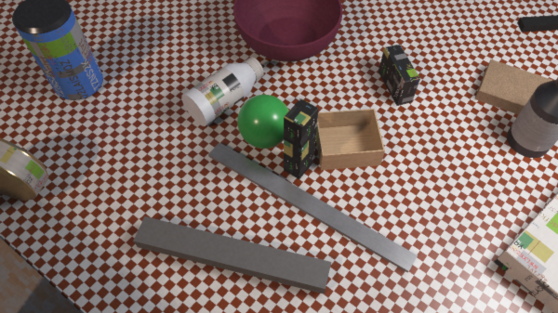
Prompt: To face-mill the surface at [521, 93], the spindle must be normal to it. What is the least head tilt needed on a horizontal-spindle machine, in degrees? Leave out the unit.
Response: 90

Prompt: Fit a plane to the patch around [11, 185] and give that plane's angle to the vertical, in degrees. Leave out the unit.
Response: 0

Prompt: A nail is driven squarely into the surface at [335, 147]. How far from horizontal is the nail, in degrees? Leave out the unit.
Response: 90

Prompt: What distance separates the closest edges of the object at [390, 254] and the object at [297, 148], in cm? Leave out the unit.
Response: 1.2

